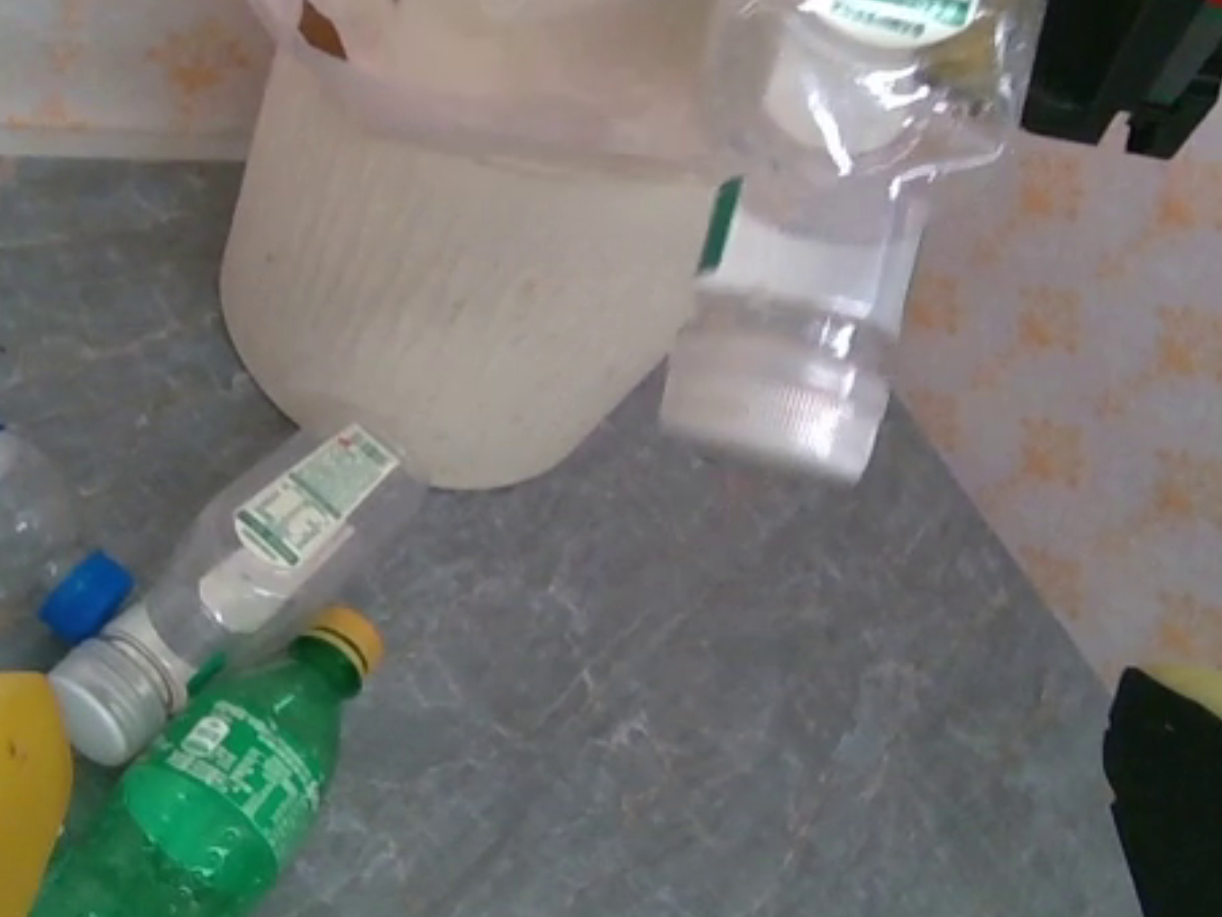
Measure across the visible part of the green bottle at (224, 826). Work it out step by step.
True size ≈ 5.7 cm
Opposite edges: (137, 760), (280, 868)
Size in pixels = sqrt((280 - 137)^2 + (868 - 760)^2) = 179 px
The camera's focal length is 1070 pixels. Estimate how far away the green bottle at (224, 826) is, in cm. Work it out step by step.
Distance = focal length * true size / size in pixels = 1070 * 5.7 / 179 = 34.1 cm
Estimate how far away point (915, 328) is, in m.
0.834
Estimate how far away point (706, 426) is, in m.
0.190
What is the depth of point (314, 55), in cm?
35.1
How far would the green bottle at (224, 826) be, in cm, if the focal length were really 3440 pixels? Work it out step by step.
Distance = focal length * true size / size in pixels = 3440 * 5.7 / 179 = 109.5 cm
